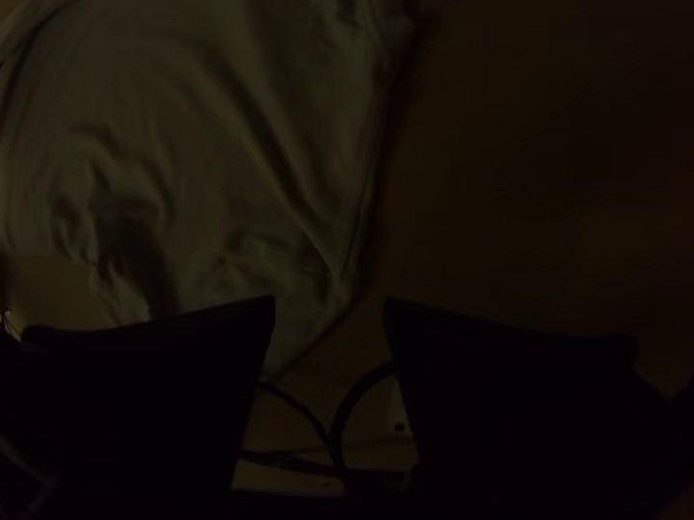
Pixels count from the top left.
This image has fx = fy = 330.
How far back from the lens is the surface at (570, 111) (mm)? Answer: about 152mm
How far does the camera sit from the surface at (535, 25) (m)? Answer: about 0.140m
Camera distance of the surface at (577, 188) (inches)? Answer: about 6.4in
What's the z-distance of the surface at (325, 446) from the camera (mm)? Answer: about 243mm
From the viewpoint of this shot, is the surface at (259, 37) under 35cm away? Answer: yep
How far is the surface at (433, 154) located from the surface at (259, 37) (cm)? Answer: about 13.2cm
